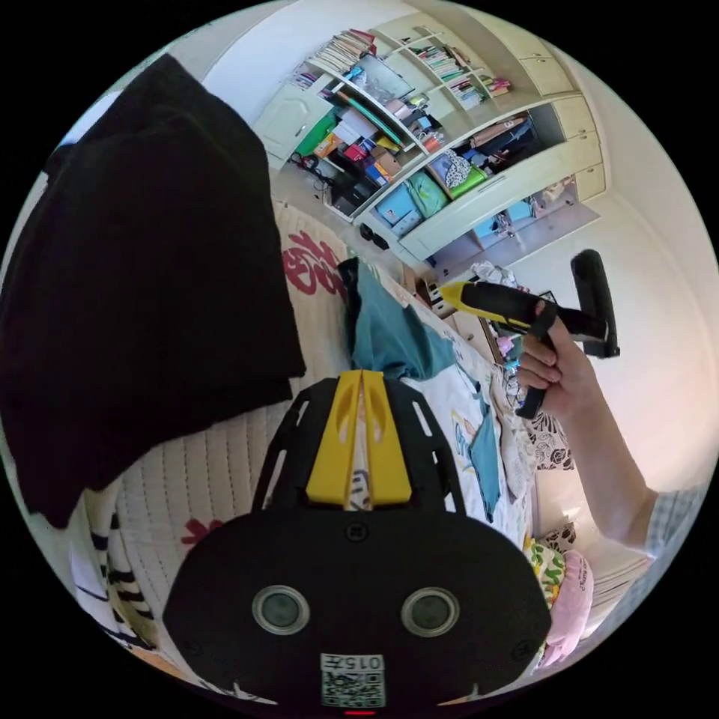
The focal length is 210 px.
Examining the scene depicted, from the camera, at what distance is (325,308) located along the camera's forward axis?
26.8cm

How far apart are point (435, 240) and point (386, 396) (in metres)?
2.398

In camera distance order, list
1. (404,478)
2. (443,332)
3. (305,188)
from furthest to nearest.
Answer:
(305,188)
(443,332)
(404,478)

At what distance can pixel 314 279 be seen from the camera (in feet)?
0.909

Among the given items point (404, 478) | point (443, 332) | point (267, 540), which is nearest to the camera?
point (267, 540)

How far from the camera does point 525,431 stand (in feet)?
3.723

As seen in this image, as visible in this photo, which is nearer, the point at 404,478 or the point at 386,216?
the point at 404,478

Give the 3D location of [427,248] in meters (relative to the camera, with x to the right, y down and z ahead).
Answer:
(0.698, -1.283, 2.029)

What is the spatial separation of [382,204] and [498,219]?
50.52 inches

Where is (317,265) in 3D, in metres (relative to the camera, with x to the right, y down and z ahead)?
(-0.071, -0.152, 0.295)

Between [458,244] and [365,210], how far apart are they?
127.3cm

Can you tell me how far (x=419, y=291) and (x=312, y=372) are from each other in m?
1.748

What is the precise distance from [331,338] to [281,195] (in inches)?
63.83

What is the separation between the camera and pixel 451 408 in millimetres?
442

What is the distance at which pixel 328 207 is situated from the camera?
1.508m

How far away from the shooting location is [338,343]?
262 mm

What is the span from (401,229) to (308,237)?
2.088m

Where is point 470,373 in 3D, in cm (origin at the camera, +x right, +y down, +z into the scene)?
(39.3, 2.8, 71.1)

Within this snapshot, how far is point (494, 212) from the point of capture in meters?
1.520

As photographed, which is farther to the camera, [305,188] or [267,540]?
[305,188]

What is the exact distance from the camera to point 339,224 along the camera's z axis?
5.108 ft

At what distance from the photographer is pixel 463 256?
83.87 inches

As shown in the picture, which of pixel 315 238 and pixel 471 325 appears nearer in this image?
pixel 315 238
